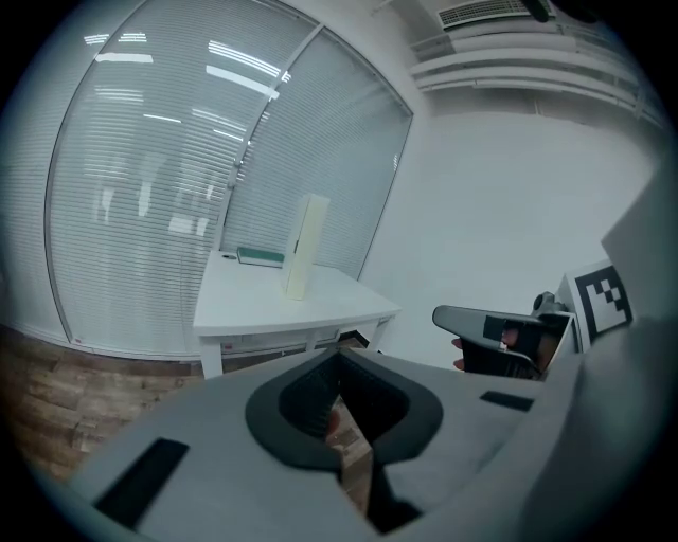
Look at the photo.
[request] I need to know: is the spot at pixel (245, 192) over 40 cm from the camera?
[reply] Yes
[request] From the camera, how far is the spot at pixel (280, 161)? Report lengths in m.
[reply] 0.736 m
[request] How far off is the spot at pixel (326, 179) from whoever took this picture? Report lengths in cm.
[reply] 93.0 cm
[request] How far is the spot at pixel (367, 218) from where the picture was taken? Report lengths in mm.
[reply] 1239 mm
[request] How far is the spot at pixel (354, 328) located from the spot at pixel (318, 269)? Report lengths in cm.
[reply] 97.2 cm
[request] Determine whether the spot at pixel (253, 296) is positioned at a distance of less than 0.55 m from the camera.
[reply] Yes
